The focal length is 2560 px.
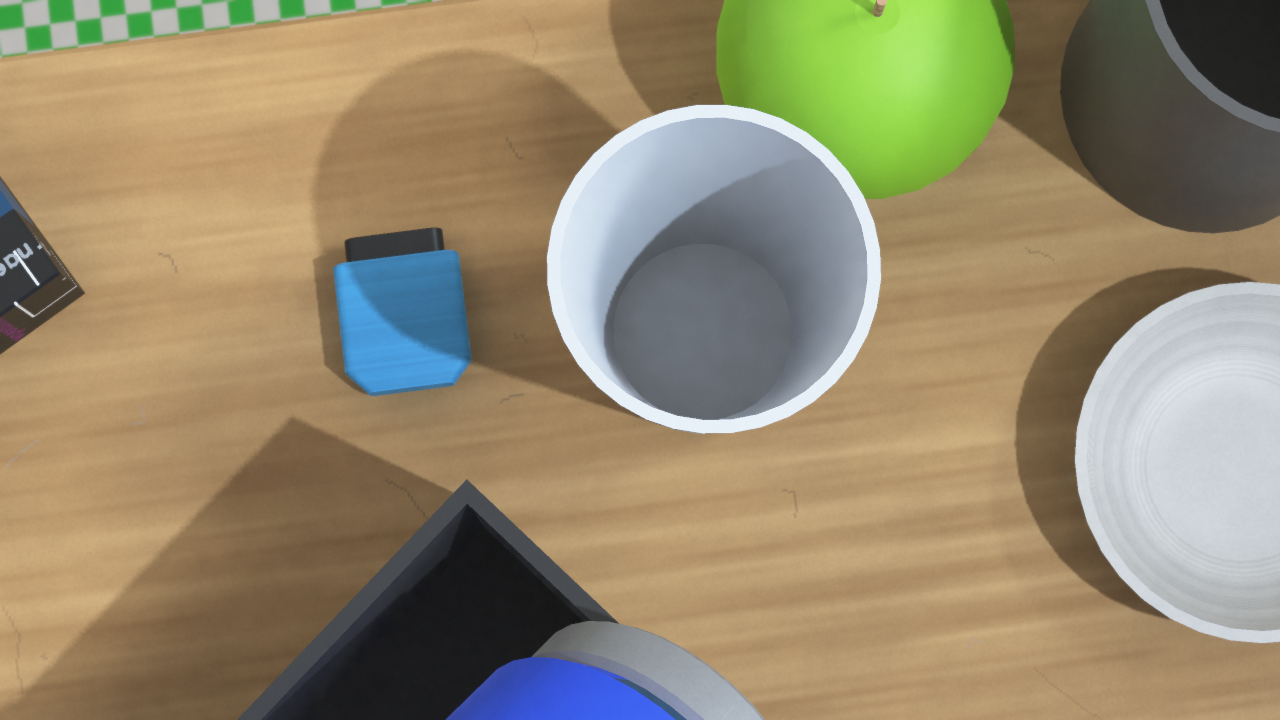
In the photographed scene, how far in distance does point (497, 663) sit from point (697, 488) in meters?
0.069

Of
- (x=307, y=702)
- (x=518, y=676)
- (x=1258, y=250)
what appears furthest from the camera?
(x=1258, y=250)

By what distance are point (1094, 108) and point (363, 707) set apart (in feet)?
0.791

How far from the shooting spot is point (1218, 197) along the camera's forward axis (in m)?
0.636

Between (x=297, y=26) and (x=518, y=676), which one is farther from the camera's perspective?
(x=297, y=26)

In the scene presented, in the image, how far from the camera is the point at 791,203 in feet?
2.027

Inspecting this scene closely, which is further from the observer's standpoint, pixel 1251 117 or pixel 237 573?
pixel 237 573

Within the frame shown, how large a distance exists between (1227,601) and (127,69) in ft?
1.052

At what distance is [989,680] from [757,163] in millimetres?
154

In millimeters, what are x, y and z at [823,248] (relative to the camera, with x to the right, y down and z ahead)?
(44, -27, 617)

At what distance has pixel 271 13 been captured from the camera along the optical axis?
1.661 metres

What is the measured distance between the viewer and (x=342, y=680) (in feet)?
2.157

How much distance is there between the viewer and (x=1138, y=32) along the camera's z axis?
58.7 cm

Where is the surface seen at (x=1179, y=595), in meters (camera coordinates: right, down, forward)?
(0.137, 0.060, 0.649)

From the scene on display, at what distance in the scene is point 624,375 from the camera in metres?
0.665

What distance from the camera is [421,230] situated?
0.668 meters

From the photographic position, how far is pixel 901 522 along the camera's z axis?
667 millimetres
